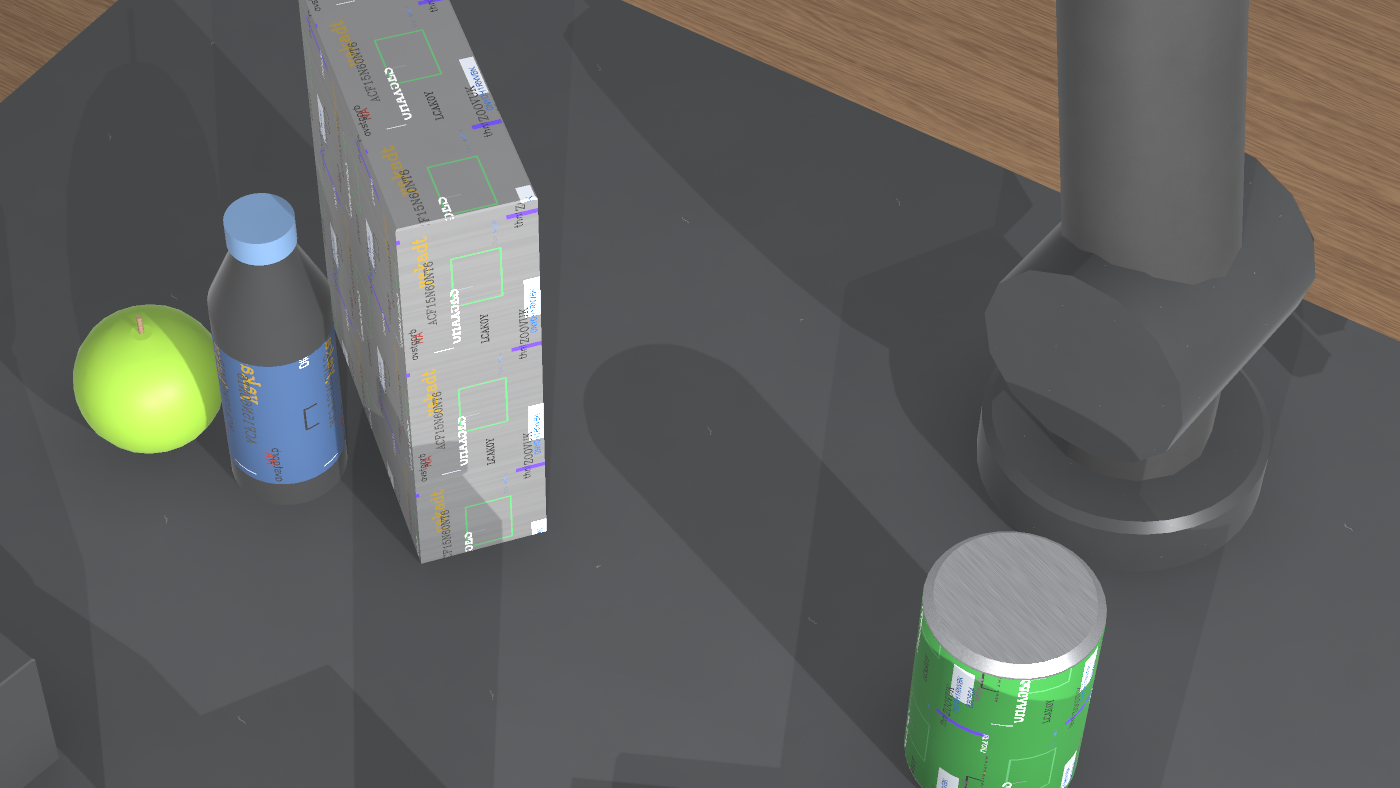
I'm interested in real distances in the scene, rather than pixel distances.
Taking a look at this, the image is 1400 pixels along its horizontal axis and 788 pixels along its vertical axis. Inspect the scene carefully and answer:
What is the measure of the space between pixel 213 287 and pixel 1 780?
22.6 centimetres

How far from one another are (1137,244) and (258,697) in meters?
0.42

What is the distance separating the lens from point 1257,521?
1376 mm

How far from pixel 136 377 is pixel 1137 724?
46.7cm

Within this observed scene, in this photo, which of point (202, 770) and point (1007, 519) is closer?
point (202, 770)

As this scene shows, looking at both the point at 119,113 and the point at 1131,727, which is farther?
the point at 119,113

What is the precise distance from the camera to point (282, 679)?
1.31m

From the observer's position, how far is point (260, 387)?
1.31m

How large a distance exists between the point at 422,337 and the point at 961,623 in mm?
250

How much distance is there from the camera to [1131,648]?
1.33 m

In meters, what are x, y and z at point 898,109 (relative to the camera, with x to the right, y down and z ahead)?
(0.192, -0.275, 2.915)

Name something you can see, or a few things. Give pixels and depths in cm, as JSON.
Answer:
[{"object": "box", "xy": [430, 267], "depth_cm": 121.0}, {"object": "can", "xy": [1003, 664], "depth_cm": 118.5}]

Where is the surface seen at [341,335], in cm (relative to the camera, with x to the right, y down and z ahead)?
(-16.9, -2.8, 142.2)

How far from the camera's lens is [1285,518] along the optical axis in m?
1.38

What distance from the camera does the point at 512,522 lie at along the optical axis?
1.35 m

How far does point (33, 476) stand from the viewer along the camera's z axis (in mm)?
1378

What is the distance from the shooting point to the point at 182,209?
4.894 ft

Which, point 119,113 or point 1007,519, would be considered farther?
point 119,113
